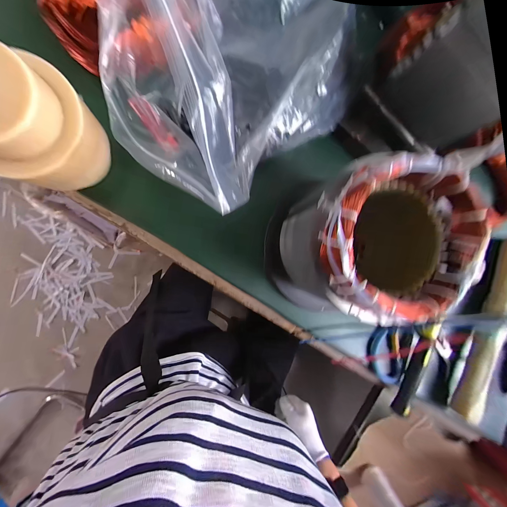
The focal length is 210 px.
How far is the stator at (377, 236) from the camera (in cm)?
24.9
